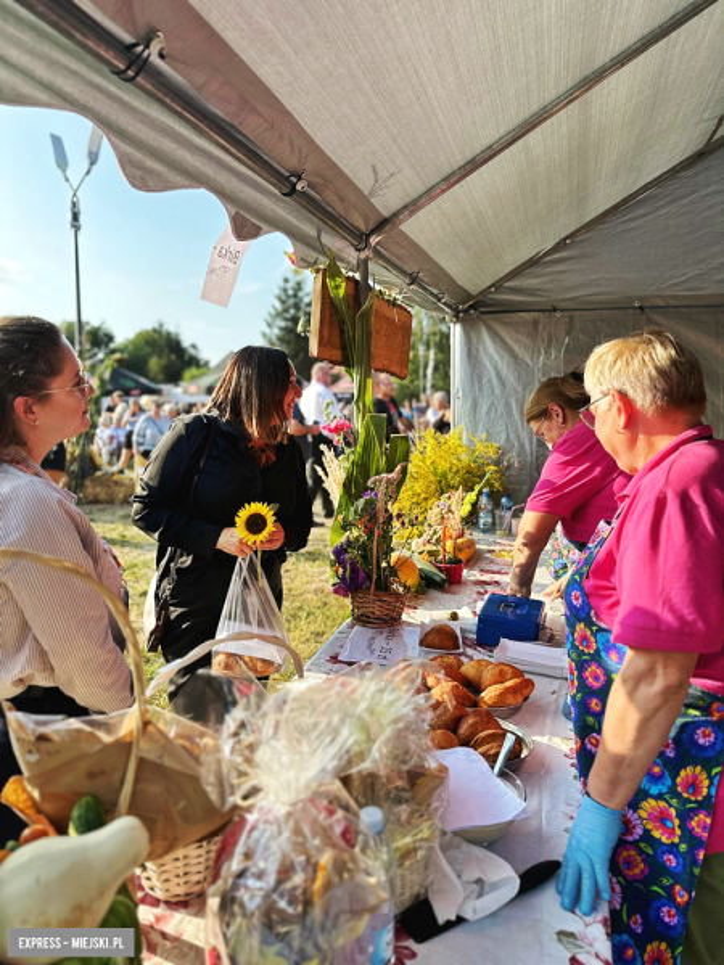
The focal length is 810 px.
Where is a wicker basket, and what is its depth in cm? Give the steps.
Location: (181, 872)
Endpoints: (145, 890), (221, 838)
Apparent size = sqrt((221 - 145)**2 + (890 - 838)**2) = 92 px
Actual size ~ 13.0 cm
Distance from the camera = focal length * actual size / apparent size = 810 * 13.0 / 92 = 114.5 cm
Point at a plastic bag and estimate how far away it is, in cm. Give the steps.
Location: (317, 816)
Endpoints: (250, 964), (394, 668)
Apparent size = sqrt((394 - 250)**2 + (964 - 668)**2) = 329 px
Actual size ~ 40.9 cm
Distance from the camera = focal length * actual size / apparent size = 810 * 40.9 / 329 = 100.7 cm
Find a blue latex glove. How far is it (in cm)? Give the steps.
Location: (588, 856)
Endpoints: (575, 909), (600, 804)
Apparent size = sqrt((600 - 575)**2 + (909 - 804)**2) = 108 px
Actual size ~ 17.8 cm
Distance from the camera = focal length * actual size / apparent size = 810 * 17.8 / 108 = 133.5 cm
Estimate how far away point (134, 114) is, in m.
1.730
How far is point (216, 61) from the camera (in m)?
1.732
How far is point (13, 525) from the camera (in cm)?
152.6
